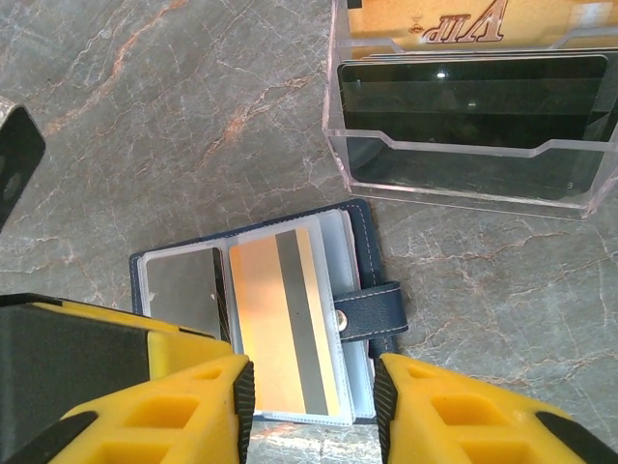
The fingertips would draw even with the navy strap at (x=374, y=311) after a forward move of 6.4 centimeters.
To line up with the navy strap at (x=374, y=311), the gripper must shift right.
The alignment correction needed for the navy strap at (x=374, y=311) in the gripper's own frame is 2.6 centimeters right and 3.2 centimeters down.
